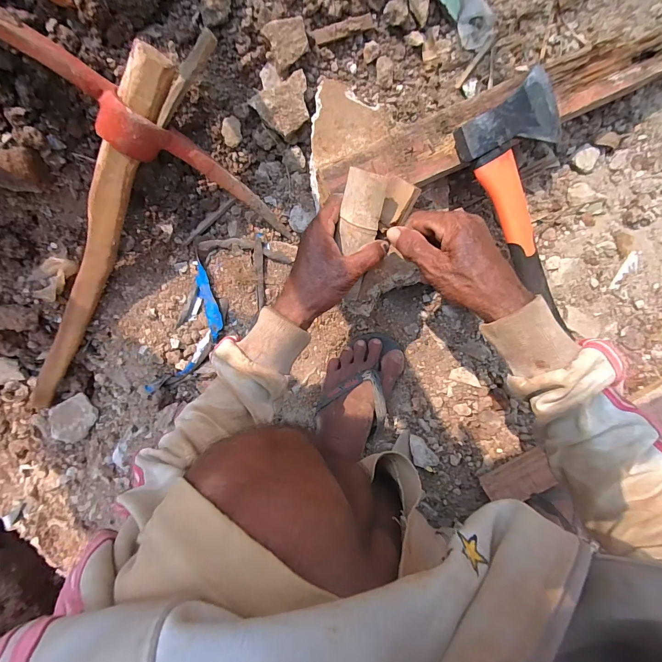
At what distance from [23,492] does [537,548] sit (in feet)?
3.066

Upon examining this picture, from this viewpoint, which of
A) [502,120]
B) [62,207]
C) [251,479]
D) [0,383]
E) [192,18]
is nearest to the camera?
[251,479]

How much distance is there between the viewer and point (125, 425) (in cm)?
65.2

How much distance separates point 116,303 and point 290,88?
423 millimetres

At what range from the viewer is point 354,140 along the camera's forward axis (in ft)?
1.547

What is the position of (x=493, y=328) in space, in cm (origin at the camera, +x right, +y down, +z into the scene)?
(14.4, -0.2, 31.4)

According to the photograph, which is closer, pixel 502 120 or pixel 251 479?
pixel 251 479

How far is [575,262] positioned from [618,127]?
0.193 metres

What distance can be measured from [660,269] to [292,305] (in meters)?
0.522

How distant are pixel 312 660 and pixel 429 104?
58.9 centimetres

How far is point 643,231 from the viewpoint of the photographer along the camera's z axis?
50.0 cm

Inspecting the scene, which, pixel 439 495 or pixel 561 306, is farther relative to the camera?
pixel 439 495

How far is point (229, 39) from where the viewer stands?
458 millimetres

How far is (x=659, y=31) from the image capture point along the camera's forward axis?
458mm

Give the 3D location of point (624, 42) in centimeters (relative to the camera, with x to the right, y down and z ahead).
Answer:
(38.6, -37.9, 46.9)

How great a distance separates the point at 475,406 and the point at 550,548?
1.386 feet

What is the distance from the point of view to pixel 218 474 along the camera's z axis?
14.8 centimetres

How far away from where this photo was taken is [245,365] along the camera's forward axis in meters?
0.342

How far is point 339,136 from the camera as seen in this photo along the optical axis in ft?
1.555

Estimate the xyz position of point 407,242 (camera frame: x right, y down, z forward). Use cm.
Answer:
(7.4, -8.5, 34.2)

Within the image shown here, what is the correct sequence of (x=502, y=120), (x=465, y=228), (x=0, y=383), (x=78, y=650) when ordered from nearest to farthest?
(x=78, y=650), (x=465, y=228), (x=502, y=120), (x=0, y=383)

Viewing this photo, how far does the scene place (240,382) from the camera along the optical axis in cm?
34.6

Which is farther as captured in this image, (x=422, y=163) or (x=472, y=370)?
(x=472, y=370)
